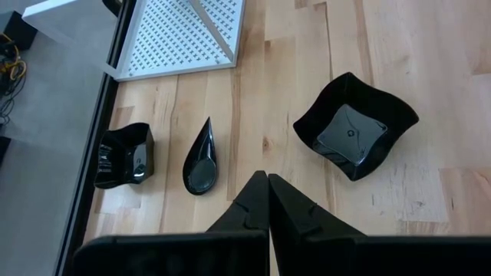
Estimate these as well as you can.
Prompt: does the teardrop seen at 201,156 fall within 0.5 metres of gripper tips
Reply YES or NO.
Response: YES

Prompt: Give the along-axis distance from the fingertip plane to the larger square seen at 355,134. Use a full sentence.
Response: Measured along the approach axis, the fingertips are short of the larger square seen at 355,134 by 0.155 metres.

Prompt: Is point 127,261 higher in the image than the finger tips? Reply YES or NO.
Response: NO.

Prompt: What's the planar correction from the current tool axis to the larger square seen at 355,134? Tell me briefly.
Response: Move the gripper 0.105 metres right and 0.029 metres down.

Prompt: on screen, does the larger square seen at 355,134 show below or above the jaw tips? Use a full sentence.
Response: The larger square seen at 355,134 appears above the jaw tips in the camera image.

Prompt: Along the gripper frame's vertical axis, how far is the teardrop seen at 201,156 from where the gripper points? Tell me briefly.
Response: Go 0.072 metres down.

